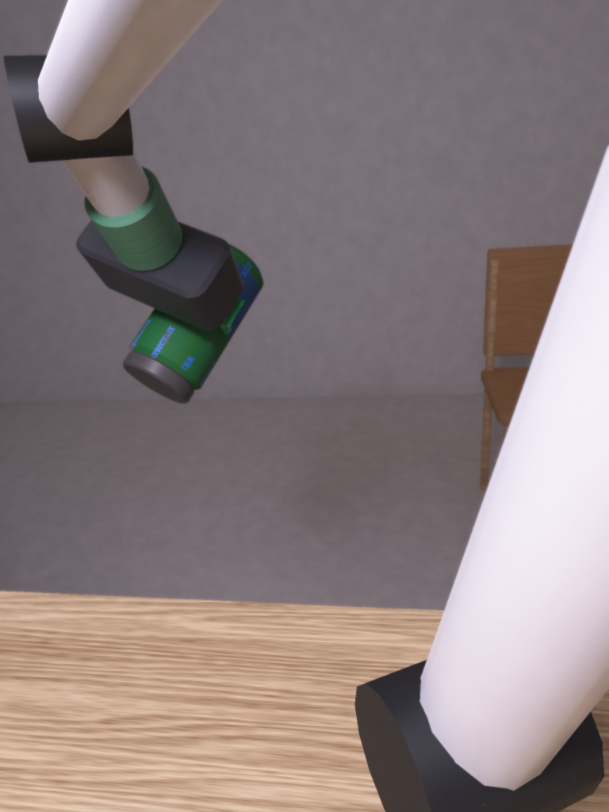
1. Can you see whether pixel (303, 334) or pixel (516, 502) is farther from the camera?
That would be pixel (303, 334).
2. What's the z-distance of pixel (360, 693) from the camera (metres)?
Approximately 0.20 m.
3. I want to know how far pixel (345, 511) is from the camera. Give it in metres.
Maybe 2.07 m.
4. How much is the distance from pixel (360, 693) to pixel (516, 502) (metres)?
About 0.12 m, straight-line.
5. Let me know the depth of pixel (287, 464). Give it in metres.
Roughly 2.42 m.
